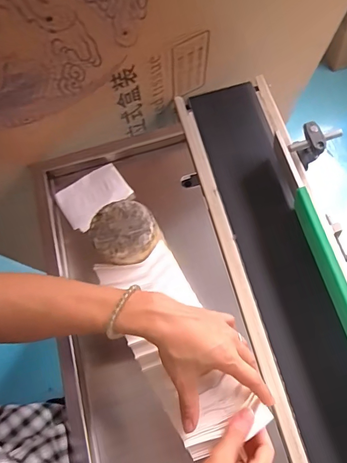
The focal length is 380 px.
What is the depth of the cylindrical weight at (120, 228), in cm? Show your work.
Edges: (88, 233), (161, 233)
Actual span ≈ 9.5 cm
Span in the image = 161 − 88 = 73 px
Depth = focal length × actual span / span in the image = 380 × 9.5 / 73 = 49.5 cm
